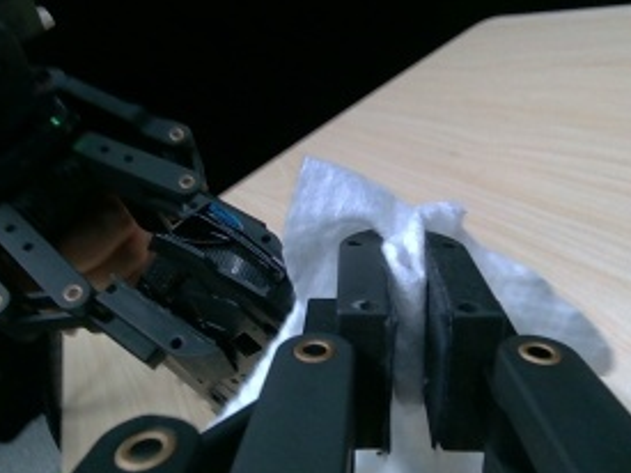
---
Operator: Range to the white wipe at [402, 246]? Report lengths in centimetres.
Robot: The distance from the camera to the white wipe at [402, 246] comes out to 9.8 centimetres.
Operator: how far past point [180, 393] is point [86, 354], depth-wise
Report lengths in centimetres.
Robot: The depth gap between point [180, 393] and the farther point [86, 354] is 9.7 centimetres.
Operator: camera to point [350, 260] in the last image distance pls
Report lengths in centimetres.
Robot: Point [350, 260] in the last image has a depth from the camera of 8.9 centimetres.
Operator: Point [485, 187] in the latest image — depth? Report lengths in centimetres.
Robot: Point [485, 187] in the latest image appears at a camera distance of 33.3 centimetres.
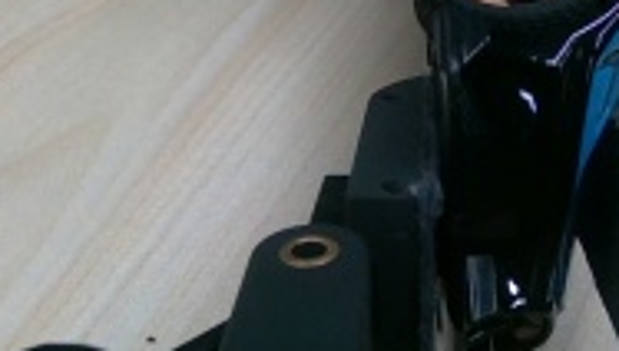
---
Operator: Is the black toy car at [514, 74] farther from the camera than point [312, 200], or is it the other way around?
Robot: As for the black toy car at [514, 74] and point [312, 200], the farther away is point [312, 200].
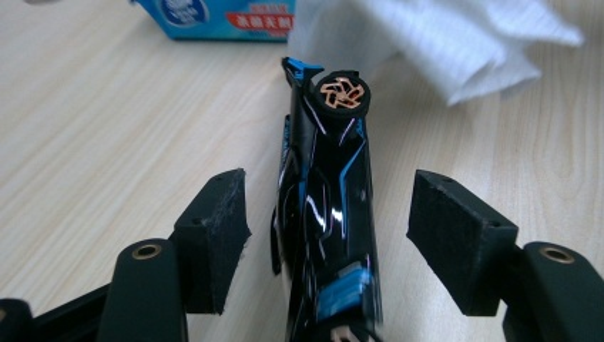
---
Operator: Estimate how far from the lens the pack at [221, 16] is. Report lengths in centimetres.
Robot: The range from the camera to the pack at [221, 16] is 21.3 centimetres.
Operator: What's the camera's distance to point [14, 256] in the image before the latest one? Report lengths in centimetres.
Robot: The camera depth at point [14, 256] in the image before the latest one is 14.2 centimetres.
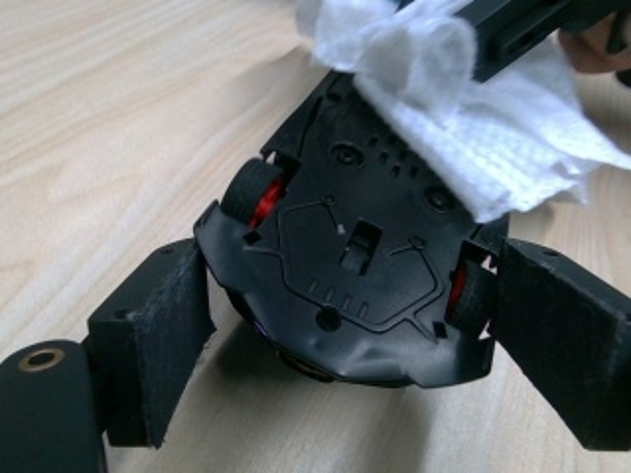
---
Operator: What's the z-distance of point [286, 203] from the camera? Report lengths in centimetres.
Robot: The distance from the camera to point [286, 203] is 9.0 centimetres.
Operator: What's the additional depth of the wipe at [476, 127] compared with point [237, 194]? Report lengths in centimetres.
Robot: The camera's distance to the wipe at [476, 127] is greater than its distance to point [237, 194] by 3.1 centimetres.
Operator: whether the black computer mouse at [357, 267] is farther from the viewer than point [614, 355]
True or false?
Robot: true
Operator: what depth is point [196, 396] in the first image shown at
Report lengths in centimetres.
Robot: The camera sees point [196, 396] in the first image shown at a depth of 30.2 centimetres.
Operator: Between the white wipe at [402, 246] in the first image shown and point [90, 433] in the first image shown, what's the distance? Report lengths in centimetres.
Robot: Measured in 3D, the distance from the white wipe at [402, 246] in the first image shown to point [90, 433] in the first image shown is 30.3 centimetres.
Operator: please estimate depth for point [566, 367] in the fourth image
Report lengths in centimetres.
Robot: In camera coordinates, point [566, 367] in the fourth image has a depth of 6.9 centimetres.
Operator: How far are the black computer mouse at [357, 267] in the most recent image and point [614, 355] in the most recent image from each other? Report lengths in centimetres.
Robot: The direct distance between the black computer mouse at [357, 267] in the most recent image and point [614, 355] in the most recent image works out to 4.4 centimetres.
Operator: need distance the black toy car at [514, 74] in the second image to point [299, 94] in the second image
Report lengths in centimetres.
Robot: A string stretched from the black toy car at [514, 74] in the second image to point [299, 94] in the second image would measure 8.9 centimetres.
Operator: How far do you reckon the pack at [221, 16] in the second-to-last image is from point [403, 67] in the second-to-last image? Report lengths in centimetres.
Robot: The segment joining the pack at [221, 16] in the second-to-last image and point [403, 67] in the second-to-last image has a length of 13.1 centimetres.
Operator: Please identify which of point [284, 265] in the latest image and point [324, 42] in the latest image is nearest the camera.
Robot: From the camera's viewpoint, the closer of point [284, 265] in the latest image and point [324, 42] in the latest image is point [284, 265] in the latest image.
